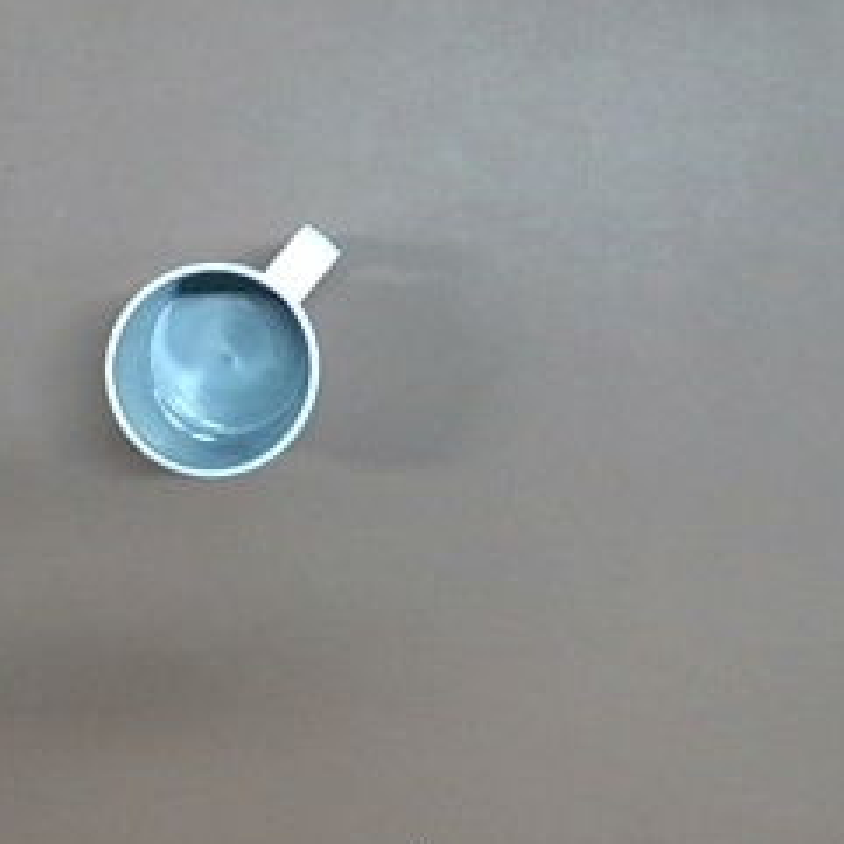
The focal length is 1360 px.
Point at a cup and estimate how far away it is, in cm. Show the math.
Position in the image: (211, 355)
Edges: (110, 404), (312, 336)
Apparent size = √((312 − 110)² + (404 − 336)²) = 213 px
Actual size ≈ 9.3 cm
Distance = focal length × actual size ÷ apparent size = 1360 × 9.3 ÷ 213 = 59.4 cm
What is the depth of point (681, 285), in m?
0.606
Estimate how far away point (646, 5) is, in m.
0.585
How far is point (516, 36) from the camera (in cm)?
58.9
